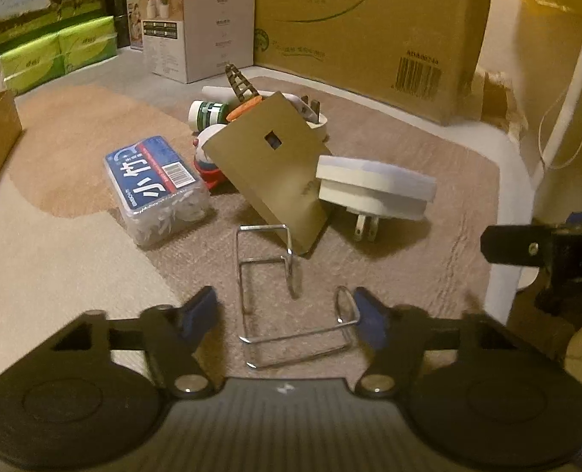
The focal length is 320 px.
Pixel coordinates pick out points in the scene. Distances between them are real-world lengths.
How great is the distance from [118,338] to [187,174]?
134mm

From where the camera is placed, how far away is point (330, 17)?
1.126ft

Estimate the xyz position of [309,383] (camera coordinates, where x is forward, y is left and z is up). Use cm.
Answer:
(6.4, -0.4, -3.2)

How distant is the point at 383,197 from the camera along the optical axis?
167 millimetres

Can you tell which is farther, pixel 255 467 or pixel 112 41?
pixel 112 41

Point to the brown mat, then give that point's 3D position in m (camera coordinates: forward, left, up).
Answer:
[400,269], at (0.191, -0.068, -0.022)

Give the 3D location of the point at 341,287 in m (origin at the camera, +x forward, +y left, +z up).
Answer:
(0.170, -0.027, -0.028)

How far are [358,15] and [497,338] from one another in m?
0.392

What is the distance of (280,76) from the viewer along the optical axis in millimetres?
423

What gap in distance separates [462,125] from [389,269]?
0.291 m

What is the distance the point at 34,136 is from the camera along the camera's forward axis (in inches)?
11.20

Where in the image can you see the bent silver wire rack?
[296, 335]

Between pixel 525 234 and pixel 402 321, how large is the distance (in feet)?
0.253

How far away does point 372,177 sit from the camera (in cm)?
16.3

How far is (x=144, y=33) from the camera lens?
391 millimetres

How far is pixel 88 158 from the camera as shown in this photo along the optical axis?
0.253 m

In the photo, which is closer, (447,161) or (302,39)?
(447,161)

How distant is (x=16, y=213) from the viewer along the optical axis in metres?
0.195

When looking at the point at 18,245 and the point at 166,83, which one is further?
the point at 166,83
